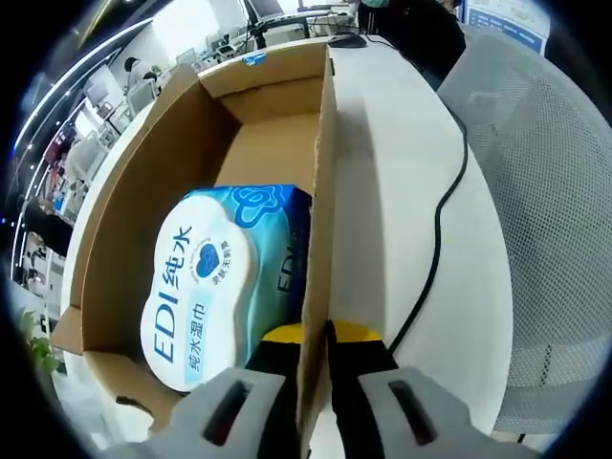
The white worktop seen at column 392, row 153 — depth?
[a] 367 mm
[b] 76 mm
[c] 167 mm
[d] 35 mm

c

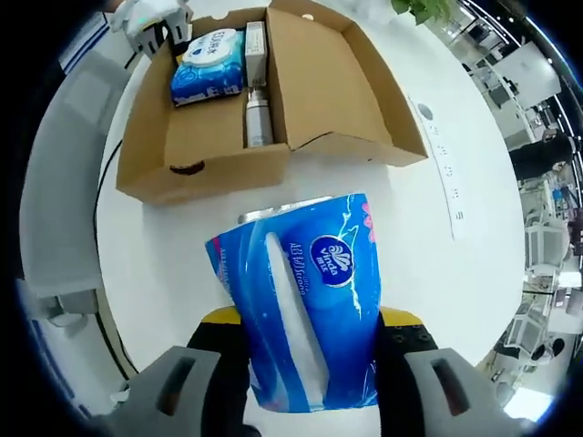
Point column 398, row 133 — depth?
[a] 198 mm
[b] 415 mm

a

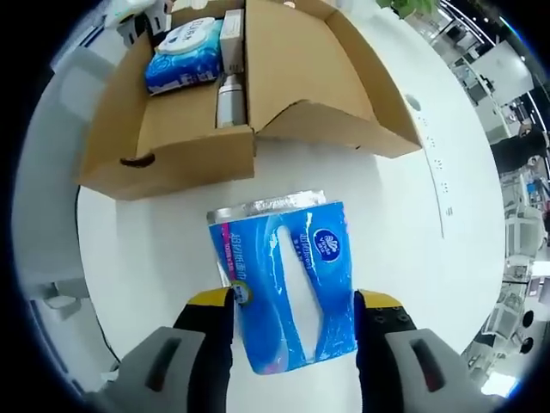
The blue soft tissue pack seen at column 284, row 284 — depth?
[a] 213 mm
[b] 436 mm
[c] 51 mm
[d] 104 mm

d

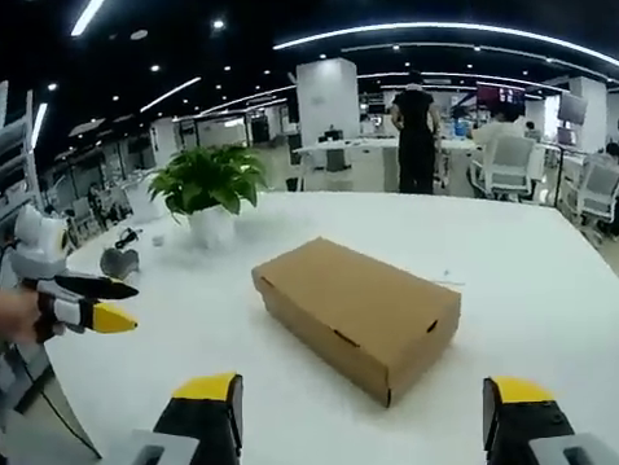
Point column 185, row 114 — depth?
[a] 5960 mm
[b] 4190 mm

a

